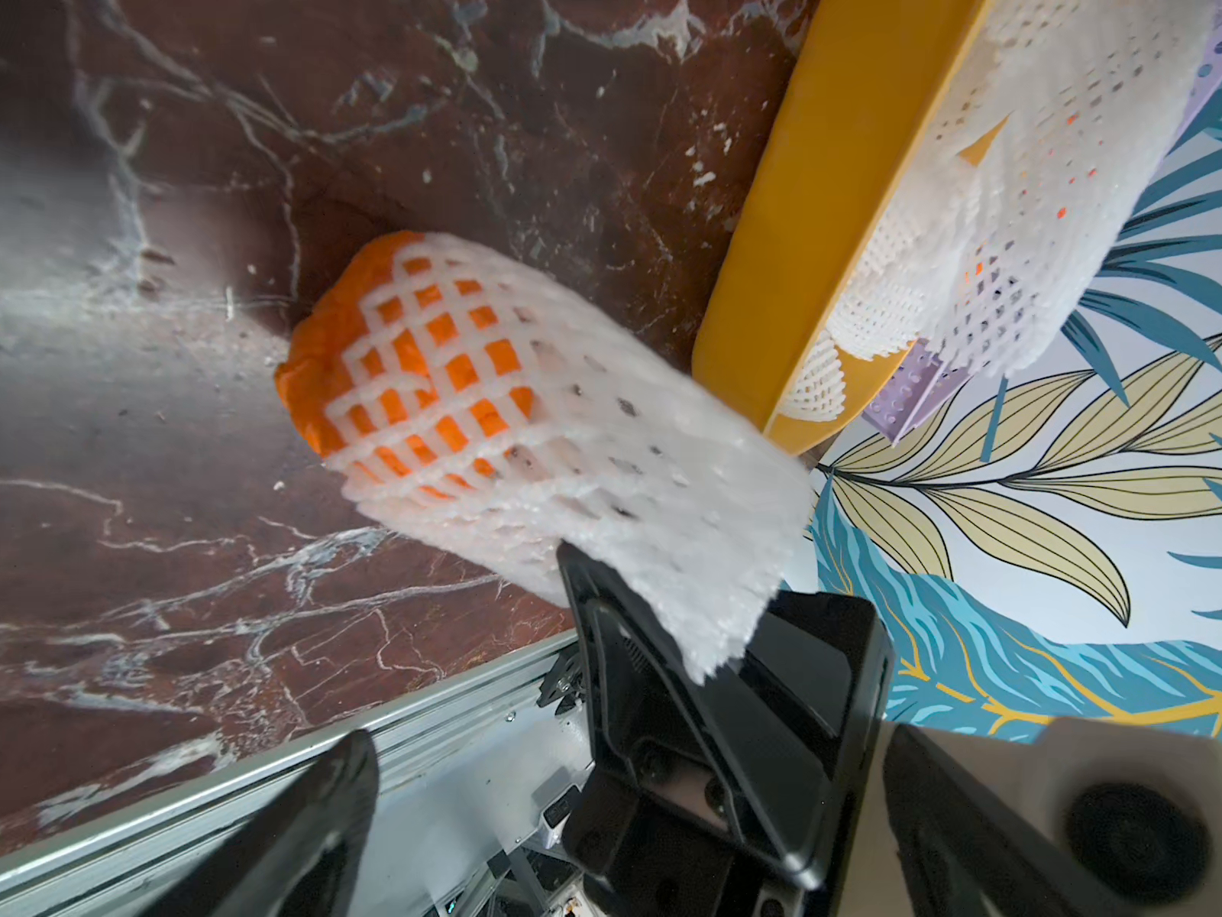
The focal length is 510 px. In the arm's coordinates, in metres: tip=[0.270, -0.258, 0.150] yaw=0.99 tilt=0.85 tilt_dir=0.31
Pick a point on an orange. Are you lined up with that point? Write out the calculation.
Orange: at (326, 348)
Going straight down, the gripper lands at: (465, 525)
Error right in the image ≈ -0.003 m
Error up in the image ≈ 0.024 m
Image right, in the arm's axes = (cos(yaw), sin(yaw)) = (cos(0.99), sin(0.99)) = (0.549, 0.836)
Image up, in the arm's axes = (-sin(yaw), cos(yaw)) = (-0.836, 0.549)
Move = error right * image right + error up * image up = -0.003 * (0.549, 0.836) + 0.024 * (-0.836, 0.549) = (-0.022, 0.011) m
Goal = tip + move = (0.270, -0.258) + (-0.022, 0.011) = (0.248, -0.247) m
Length of the move = sqrt((-0.022)^2 + 0.011^2) = 0.025 m
Lined up (within 0.02 m)? 0.025 >= 0.02, so no
